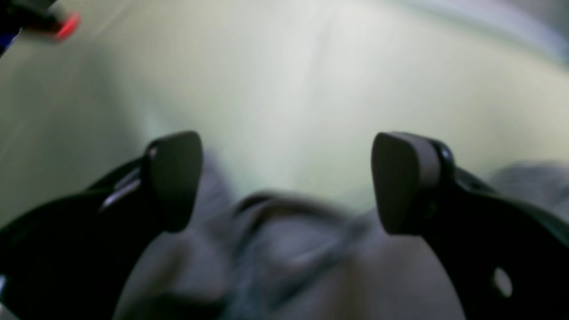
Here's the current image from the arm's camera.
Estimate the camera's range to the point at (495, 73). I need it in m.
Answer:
0.334 m
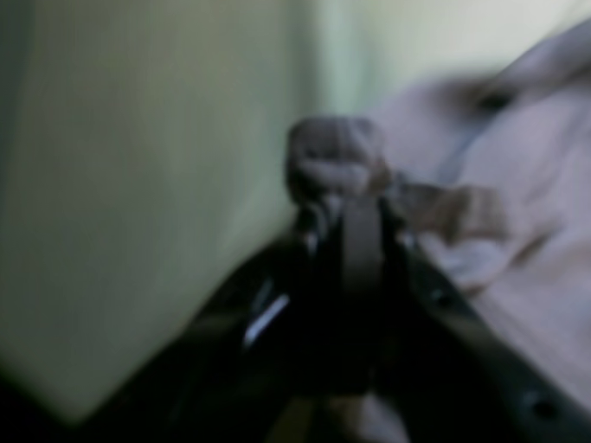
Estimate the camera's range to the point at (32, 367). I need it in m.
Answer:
0.225 m
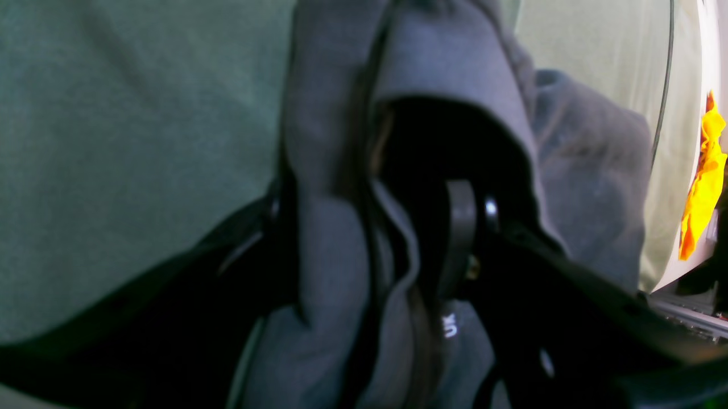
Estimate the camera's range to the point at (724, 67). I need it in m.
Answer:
0.474 m
